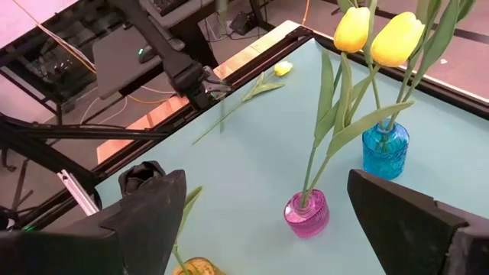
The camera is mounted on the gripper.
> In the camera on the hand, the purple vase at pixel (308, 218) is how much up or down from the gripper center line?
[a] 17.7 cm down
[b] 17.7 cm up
a
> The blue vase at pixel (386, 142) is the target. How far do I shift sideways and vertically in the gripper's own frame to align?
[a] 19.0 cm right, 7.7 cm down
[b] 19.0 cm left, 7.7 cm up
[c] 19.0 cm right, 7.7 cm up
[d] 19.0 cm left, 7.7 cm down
a
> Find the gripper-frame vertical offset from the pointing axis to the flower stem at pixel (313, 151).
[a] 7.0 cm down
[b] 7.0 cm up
a
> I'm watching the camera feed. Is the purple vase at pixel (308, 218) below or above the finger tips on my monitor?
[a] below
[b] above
a
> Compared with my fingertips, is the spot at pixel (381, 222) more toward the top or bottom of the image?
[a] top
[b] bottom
b
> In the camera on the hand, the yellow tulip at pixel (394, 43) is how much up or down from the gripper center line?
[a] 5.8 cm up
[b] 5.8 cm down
a
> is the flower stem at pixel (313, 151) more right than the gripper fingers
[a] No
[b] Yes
b
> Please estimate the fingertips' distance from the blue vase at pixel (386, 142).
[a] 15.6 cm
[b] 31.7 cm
b
